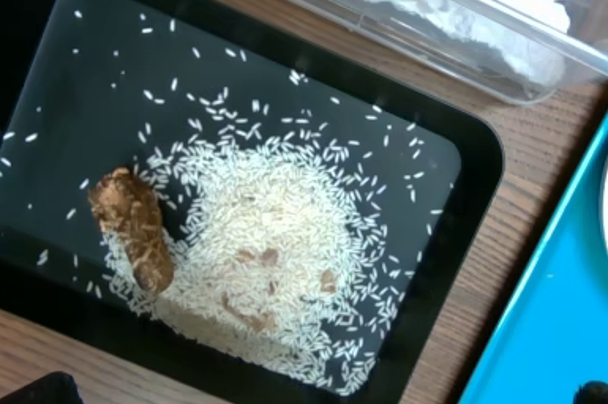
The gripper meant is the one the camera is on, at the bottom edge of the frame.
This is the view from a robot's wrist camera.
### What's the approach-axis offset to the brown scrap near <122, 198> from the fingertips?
Roughly 17.6 centimeters.

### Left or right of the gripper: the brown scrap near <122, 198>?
I'm going with left.

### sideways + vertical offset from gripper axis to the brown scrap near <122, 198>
It's 10.8 centimeters to the left and 3.6 centimeters down in the gripper's frame.

